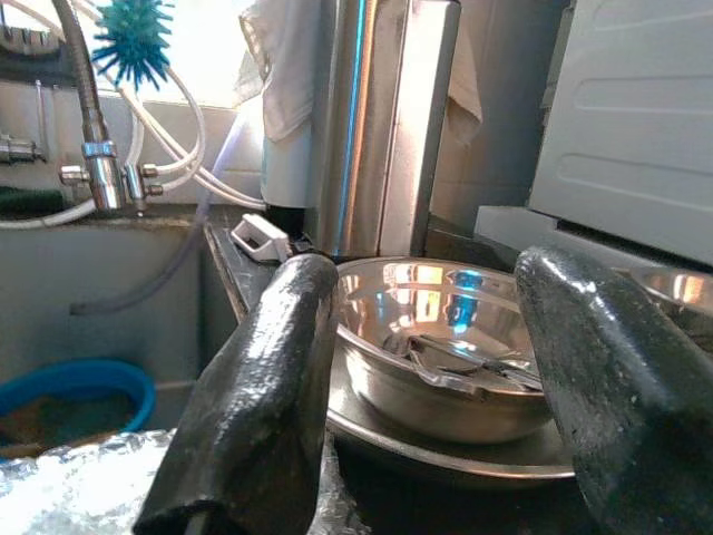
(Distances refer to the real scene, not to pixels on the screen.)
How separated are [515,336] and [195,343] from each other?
430 mm

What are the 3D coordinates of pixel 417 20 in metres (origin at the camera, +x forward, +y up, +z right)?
(0.361, 0.193, 0.051)

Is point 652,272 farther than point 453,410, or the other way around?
point 652,272

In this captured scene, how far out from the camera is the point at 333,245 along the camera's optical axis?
40.0 cm

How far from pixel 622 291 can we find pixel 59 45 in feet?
1.94

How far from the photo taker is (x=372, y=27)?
1.169 feet

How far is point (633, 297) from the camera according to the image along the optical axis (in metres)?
0.07

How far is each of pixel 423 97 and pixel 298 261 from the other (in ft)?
1.08

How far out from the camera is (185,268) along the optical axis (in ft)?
1.74

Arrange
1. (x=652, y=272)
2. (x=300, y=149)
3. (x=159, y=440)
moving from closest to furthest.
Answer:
(x=159, y=440) → (x=652, y=272) → (x=300, y=149)

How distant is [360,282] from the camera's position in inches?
9.94

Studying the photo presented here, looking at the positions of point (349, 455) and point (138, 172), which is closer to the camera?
point (349, 455)

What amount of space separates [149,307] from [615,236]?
0.53 meters

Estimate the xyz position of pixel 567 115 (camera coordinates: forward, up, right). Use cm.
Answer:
(52.5, 17.0, 25.2)

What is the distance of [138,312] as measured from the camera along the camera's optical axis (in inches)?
20.72

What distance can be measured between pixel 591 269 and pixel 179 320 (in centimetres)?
53.7

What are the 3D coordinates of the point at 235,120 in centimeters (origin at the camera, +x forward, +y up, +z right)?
(54.0, 16.7, -14.2)

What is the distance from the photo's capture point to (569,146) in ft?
1.71

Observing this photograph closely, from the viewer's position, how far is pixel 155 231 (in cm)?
50.8

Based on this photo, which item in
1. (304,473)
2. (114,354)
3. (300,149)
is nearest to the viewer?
(304,473)

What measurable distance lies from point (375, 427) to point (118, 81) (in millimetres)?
345

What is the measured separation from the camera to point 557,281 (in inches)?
3.14

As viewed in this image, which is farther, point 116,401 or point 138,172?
point 116,401
